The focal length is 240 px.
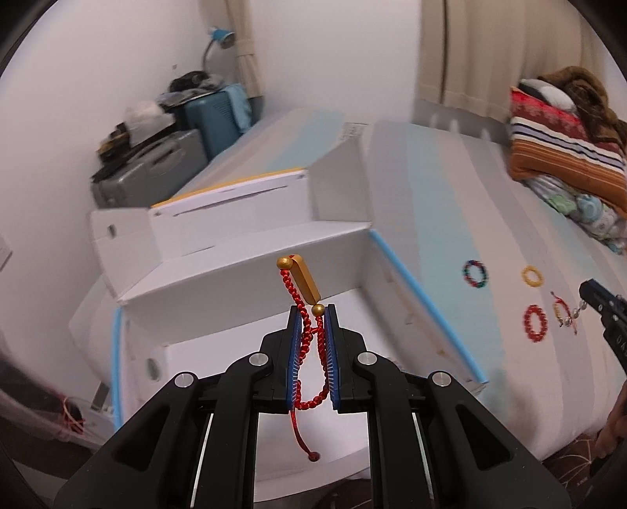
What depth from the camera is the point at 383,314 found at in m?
0.321

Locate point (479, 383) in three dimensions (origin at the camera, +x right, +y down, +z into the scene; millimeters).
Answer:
(153, 115, 157)

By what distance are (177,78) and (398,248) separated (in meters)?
1.131

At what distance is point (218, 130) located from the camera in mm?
893

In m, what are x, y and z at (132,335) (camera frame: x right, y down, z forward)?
(-0.223, 0.097, 0.227)

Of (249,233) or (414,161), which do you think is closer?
(249,233)

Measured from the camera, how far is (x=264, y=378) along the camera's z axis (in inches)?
2.79

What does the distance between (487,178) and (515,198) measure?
136 mm

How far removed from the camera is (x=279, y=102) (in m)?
1.127

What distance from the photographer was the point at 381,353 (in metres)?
0.298

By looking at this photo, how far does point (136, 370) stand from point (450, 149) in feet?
3.897

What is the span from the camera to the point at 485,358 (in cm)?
26.9

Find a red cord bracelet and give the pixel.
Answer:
(304, 345)

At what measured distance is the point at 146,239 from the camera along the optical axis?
36.8 centimetres

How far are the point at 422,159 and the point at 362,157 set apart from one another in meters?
0.647

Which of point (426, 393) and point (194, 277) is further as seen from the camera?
point (194, 277)

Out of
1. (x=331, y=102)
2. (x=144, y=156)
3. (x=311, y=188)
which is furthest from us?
(x=331, y=102)

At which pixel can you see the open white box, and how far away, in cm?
(251, 282), 28.6 cm

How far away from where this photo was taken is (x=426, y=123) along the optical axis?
102.4 cm
